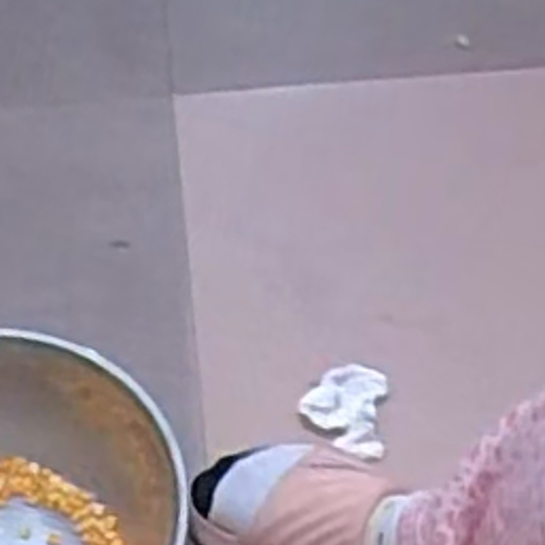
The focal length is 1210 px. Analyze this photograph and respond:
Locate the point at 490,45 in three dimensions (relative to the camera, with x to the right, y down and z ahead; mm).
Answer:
(204, -213, 1224)

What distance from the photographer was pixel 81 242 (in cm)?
106.9

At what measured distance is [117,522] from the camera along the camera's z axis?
867mm

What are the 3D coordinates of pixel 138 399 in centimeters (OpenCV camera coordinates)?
(-9.2, 8.7, 83.0)

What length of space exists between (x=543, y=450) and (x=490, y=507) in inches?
2.64

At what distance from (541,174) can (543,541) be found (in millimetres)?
768

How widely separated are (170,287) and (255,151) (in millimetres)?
210

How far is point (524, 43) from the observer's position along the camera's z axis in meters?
1.231

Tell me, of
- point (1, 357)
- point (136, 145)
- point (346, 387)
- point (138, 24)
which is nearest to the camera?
point (1, 357)

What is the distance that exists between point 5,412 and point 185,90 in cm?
46.1

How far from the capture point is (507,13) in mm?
1250

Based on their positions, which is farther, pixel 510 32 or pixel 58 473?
pixel 510 32

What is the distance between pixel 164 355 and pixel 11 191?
243 mm

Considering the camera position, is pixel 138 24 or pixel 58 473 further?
pixel 138 24

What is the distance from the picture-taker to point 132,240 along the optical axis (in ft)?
3.534

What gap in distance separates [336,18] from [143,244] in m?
0.306

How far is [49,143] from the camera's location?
3.785ft

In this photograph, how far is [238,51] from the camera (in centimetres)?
123.3

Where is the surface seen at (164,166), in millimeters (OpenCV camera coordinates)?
(-102, -99, 1156)

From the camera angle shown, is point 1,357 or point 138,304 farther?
point 138,304

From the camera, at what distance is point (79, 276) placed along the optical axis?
3.387ft

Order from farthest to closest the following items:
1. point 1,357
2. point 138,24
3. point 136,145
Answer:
point 138,24 → point 136,145 → point 1,357

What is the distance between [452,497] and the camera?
66.6cm
